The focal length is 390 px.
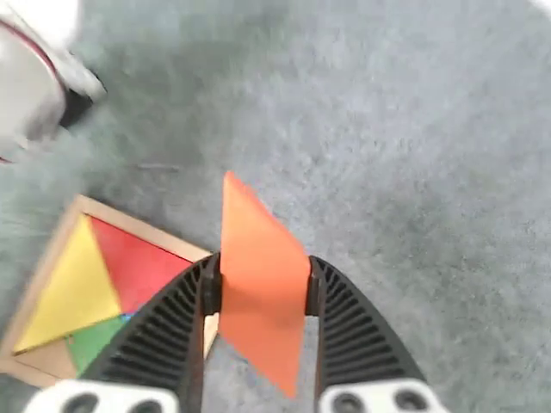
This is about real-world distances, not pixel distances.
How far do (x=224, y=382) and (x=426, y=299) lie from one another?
16.0 cm

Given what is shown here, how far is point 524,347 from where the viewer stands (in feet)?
0.991

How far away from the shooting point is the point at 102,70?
11.00 inches

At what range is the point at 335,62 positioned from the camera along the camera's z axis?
0.301 metres

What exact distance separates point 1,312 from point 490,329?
35.1cm

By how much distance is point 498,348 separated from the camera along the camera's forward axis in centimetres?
29.9

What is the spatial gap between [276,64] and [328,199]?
0.109m

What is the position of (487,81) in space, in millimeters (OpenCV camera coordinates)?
(166, -102, 317)

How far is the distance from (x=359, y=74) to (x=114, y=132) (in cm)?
18.8

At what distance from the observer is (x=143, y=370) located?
3.19 inches

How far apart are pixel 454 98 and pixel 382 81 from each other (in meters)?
0.060

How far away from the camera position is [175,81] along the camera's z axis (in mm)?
285

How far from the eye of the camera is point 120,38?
28.2 centimetres

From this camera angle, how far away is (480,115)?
0.314 metres

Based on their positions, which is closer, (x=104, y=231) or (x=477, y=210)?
(x=104, y=231)

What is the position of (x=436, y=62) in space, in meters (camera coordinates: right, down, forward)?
(0.123, -0.116, 0.312)

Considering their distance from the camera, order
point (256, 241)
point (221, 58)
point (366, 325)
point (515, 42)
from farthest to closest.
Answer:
point (515, 42), point (221, 58), point (256, 241), point (366, 325)

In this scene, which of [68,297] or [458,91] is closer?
[68,297]

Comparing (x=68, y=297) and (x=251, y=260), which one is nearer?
(x=251, y=260)

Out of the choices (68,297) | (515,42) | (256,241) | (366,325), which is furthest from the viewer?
(515,42)

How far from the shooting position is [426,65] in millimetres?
311

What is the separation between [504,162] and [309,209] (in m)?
0.164

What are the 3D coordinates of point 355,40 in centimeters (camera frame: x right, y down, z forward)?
(5.6, -13.1, 30.5)
